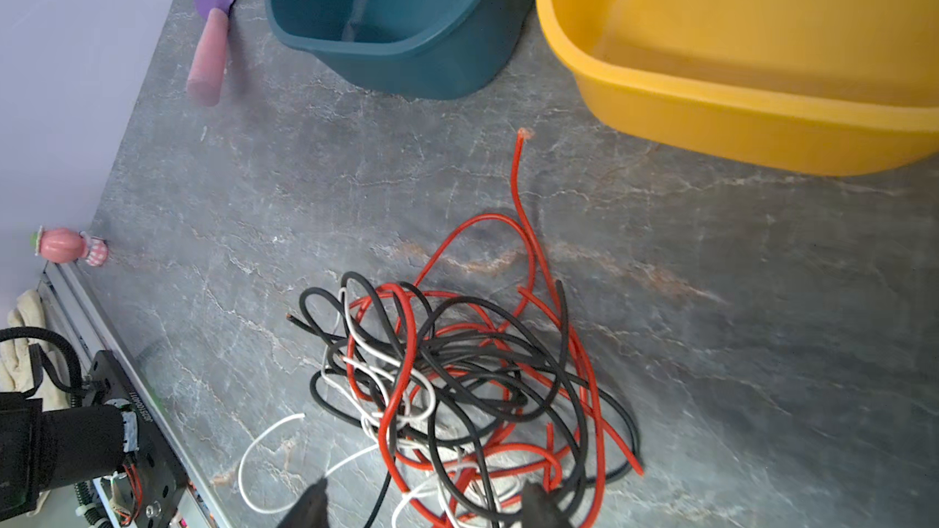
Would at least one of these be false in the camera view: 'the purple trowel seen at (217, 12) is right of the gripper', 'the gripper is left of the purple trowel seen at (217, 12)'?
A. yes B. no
A. yes
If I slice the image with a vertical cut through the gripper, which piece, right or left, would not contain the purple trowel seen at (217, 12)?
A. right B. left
A. right
